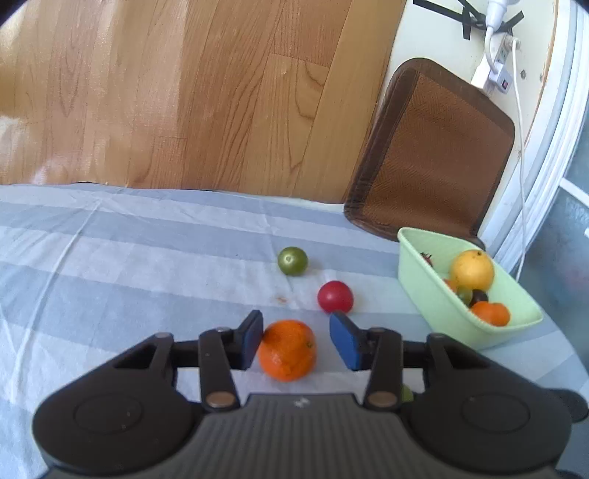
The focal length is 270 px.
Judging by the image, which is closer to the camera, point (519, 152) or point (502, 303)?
point (502, 303)

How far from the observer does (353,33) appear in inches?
11.64

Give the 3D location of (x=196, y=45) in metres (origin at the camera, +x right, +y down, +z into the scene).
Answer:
(-0.139, -0.276, 0.269)

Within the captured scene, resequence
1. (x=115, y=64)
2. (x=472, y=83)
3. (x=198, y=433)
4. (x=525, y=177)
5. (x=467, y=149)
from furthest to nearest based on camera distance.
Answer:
(x=525, y=177) → (x=467, y=149) → (x=472, y=83) → (x=115, y=64) → (x=198, y=433)

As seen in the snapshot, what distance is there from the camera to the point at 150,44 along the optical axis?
0.25 metres

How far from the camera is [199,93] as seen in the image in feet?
1.02

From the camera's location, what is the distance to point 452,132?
0.40 meters

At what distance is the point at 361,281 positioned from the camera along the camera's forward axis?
28.3cm

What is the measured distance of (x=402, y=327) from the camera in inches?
9.29

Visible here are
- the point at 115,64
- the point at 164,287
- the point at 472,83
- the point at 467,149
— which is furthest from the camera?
the point at 467,149

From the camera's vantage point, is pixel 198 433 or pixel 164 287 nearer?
pixel 198 433

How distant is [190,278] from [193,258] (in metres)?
0.03

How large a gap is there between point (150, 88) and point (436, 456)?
43.4 cm

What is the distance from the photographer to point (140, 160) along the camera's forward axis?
33.9 cm

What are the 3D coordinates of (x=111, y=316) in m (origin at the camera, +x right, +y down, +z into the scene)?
(-0.135, 0.045, 0.157)

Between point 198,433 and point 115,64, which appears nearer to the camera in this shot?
point 198,433

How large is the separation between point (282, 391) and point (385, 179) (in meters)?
0.39

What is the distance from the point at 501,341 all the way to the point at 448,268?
0.480ft

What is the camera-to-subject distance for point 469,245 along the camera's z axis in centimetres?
34.7

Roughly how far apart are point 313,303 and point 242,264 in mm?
77

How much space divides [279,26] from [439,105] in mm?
279

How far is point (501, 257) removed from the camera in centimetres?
56.6

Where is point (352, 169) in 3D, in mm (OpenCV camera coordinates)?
(85, -137, 431)
